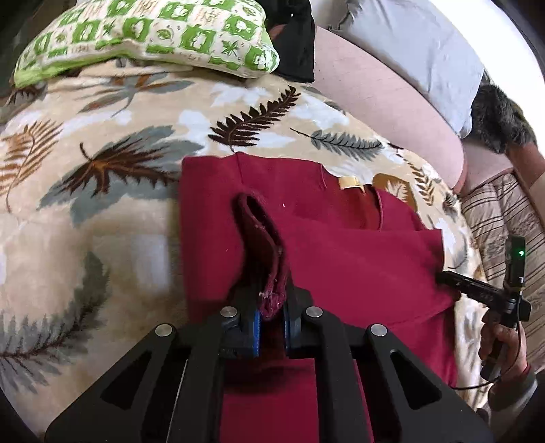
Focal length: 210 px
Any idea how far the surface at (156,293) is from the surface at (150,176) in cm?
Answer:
10.5 cm.
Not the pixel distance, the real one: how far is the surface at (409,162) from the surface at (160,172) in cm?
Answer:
53.4 cm.
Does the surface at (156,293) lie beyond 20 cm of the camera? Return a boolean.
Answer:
False
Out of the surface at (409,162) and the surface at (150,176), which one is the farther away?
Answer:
The surface at (409,162).
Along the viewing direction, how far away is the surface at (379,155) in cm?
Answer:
38.6 cm.
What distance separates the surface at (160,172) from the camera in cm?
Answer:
17.0 cm.
